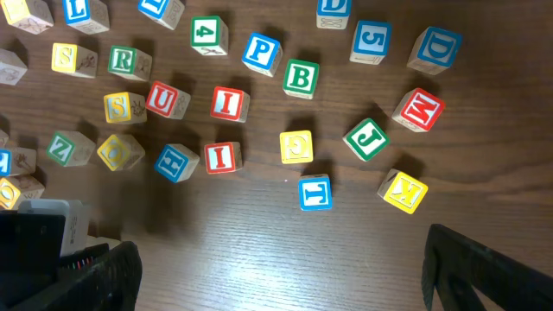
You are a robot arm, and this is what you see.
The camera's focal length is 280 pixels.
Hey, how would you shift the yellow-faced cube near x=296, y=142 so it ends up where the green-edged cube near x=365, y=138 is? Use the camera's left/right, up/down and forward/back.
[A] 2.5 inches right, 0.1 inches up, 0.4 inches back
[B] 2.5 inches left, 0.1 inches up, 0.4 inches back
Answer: A
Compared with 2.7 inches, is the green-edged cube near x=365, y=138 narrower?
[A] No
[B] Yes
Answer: B
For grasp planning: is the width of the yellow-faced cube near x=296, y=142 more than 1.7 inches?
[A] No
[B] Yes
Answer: A
